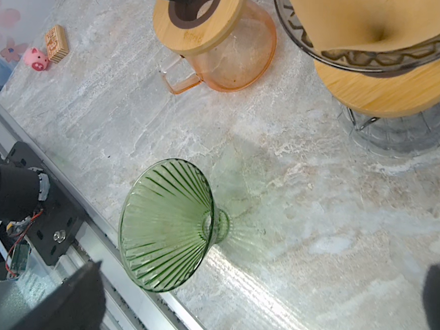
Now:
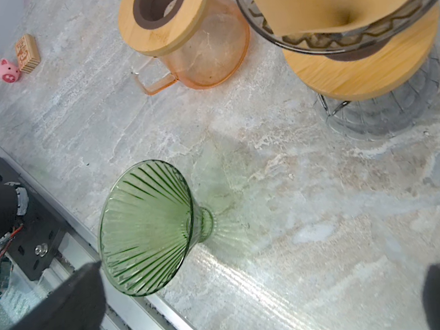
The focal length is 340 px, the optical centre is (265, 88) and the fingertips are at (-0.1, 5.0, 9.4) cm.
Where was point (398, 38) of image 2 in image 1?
[438, 60]
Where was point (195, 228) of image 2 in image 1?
[214, 230]
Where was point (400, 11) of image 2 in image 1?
out of view
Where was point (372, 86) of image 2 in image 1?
[403, 105]
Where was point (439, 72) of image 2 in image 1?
out of view
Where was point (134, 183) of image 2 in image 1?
[155, 179]
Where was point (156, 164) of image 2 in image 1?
[179, 163]
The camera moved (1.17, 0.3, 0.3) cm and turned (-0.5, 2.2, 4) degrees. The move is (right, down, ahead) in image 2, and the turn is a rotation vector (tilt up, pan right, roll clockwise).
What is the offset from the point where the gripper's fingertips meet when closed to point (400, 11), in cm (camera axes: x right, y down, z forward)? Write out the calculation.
Match in image 1: out of view, so can't triangulate
Estimated depth ≈ 14.1 cm
Right of the camera ≈ 5.6 cm
Down from the camera ≈ -3.0 cm
From the fingertips = (right, down, depth) - fingertips = (5.6, -3.0, 14.1) - (-0.1, 5.0, 9.4) = (5.7, -8.0, 4.7) cm
Between the fingers? no
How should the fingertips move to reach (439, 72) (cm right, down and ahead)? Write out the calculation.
Match in image 1: out of view, so can't triangulate
Estimated depth ≈ 27.1 cm
Right of the camera ≈ 14.0 cm
Down from the camera ≈ -1.2 cm
From the fingertips = (right, down, depth) - fingertips = (14.0, -1.2, 27.1) - (-0.1, 5.0, 9.4) = (14.1, -6.2, 17.7) cm
Between the fingers? no
